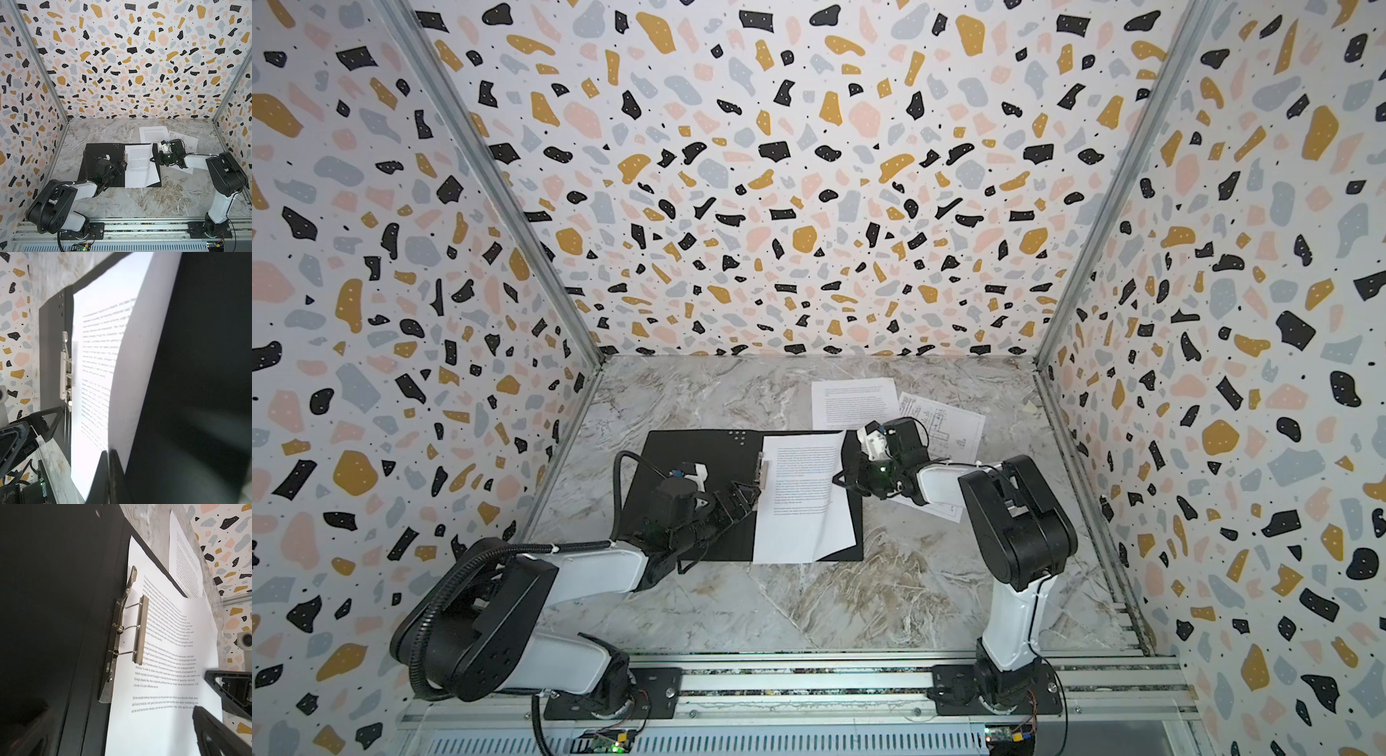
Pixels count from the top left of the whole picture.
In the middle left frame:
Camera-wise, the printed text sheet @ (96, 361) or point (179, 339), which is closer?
Point (179, 339)
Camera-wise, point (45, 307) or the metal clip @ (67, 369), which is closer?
The metal clip @ (67, 369)
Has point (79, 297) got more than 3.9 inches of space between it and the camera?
Yes
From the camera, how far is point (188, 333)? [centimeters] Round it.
10 centimeters
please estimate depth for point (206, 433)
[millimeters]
92 millimeters
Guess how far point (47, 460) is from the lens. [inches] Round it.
16 inches
